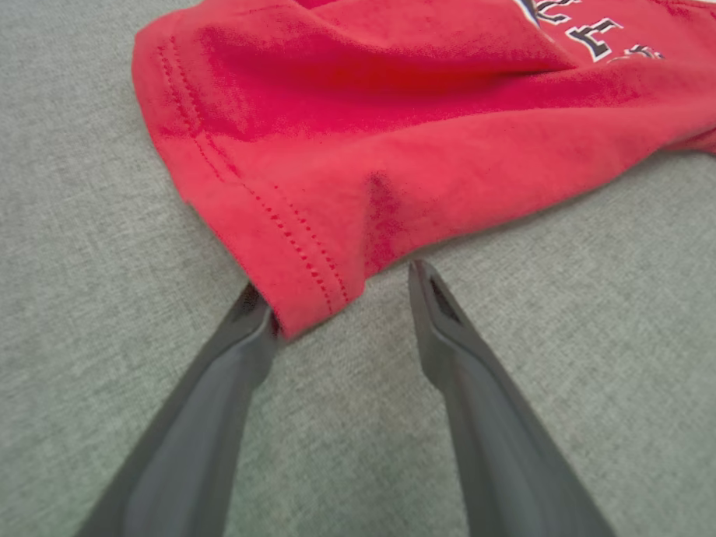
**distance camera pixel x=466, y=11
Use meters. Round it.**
0.13 m

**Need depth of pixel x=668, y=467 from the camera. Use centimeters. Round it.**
10 cm

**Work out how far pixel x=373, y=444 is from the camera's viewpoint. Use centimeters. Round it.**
9 cm

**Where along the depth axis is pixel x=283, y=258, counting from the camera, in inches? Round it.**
4 in

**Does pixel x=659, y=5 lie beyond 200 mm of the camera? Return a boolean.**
True

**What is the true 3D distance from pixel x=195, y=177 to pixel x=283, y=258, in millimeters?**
43 mm

